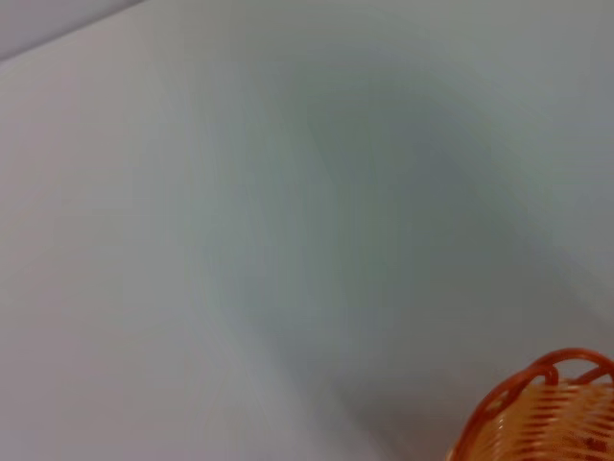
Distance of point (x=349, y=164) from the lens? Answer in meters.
0.284 meters

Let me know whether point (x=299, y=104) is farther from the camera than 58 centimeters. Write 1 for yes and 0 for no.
0

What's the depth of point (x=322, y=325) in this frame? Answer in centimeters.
24.7 centimeters

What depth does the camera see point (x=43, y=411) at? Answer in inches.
8.6 inches

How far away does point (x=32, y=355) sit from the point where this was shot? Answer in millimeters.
227 millimeters

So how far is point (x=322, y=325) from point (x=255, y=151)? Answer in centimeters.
9.0 centimeters

